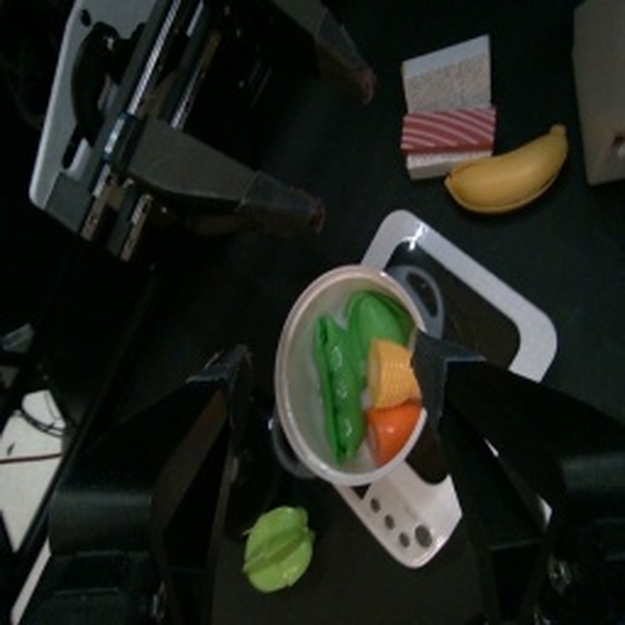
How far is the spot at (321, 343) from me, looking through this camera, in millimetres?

317

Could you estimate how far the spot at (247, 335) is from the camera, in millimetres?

423

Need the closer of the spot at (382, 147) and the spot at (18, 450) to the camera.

spot at (382, 147)

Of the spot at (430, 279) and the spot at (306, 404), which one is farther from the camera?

spot at (306, 404)

